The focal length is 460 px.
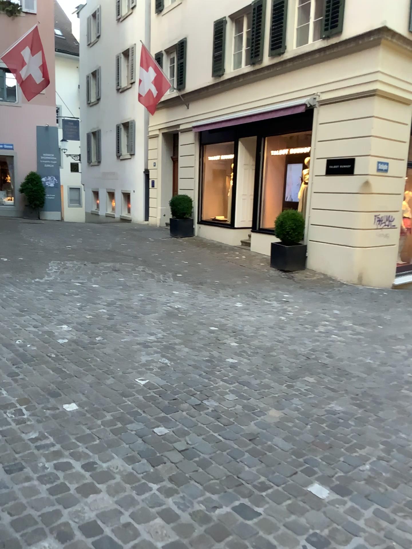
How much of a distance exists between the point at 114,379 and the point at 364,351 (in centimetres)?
276

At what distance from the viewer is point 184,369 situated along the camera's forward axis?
3682mm

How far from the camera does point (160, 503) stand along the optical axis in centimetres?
198

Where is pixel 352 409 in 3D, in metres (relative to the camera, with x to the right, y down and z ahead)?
(1.04, 1.00, 3.24)

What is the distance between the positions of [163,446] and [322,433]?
1.02 m

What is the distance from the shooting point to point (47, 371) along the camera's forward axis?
10.9 ft

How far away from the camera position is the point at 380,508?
6.98 feet

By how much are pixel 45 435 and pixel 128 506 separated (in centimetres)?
74

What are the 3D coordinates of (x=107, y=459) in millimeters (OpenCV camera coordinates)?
(-486, 947, 2266)

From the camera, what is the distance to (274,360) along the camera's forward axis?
419 centimetres

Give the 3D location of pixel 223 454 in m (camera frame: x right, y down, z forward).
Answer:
(0.10, 1.00, 2.44)

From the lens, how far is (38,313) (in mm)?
4848

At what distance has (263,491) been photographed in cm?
216

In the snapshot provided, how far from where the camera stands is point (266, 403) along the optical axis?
319cm

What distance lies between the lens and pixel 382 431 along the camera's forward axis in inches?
116

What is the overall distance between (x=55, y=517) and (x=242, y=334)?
327 cm
